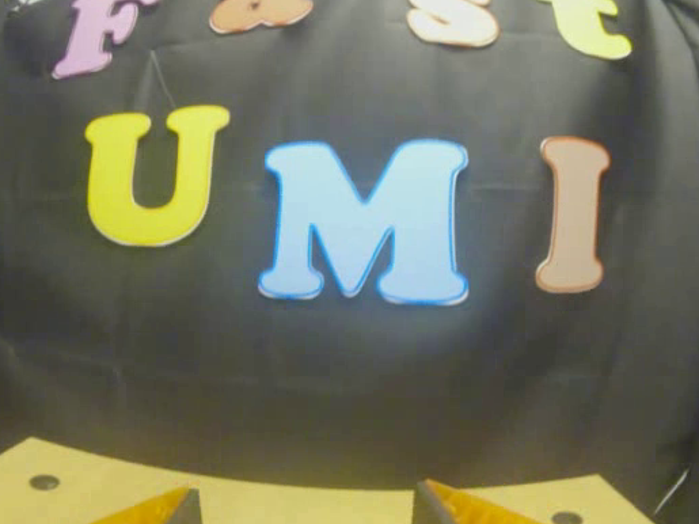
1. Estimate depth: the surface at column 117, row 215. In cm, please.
79.5 centimetres.
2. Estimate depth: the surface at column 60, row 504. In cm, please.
44.5 centimetres.
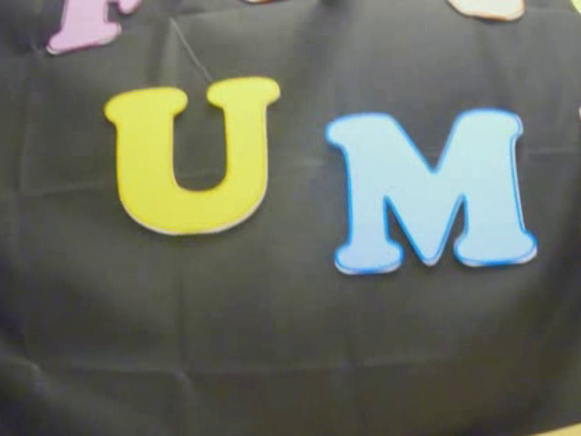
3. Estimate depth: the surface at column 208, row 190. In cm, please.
101.8 centimetres.
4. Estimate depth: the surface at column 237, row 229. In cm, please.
98.5 centimetres.
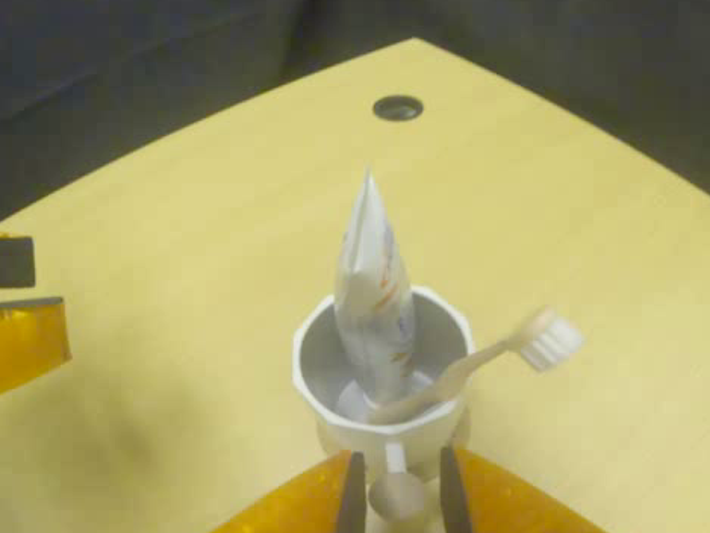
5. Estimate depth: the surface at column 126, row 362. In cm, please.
32.7 centimetres.
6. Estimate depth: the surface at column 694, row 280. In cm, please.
30.7 centimetres.
